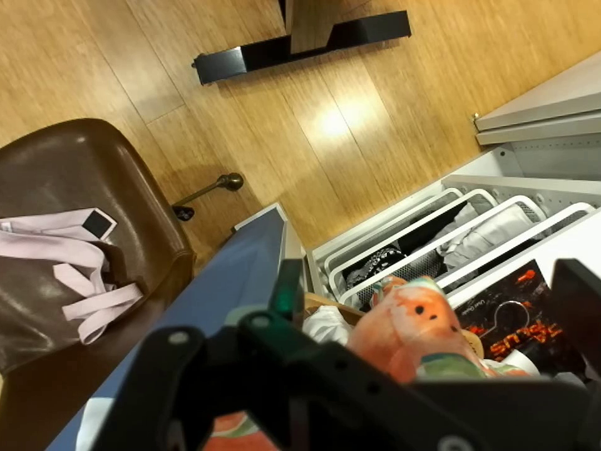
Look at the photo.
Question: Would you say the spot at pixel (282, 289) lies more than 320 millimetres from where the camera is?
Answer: no

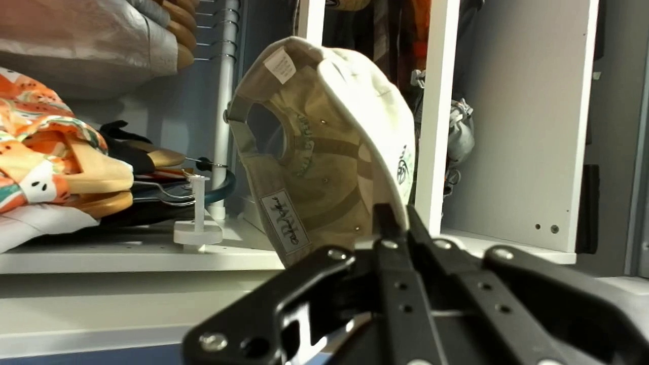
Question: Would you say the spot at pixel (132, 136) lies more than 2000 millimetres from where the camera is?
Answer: no

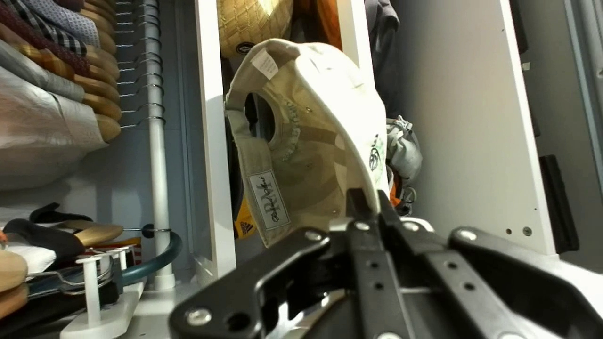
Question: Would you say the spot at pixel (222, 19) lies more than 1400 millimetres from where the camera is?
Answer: no

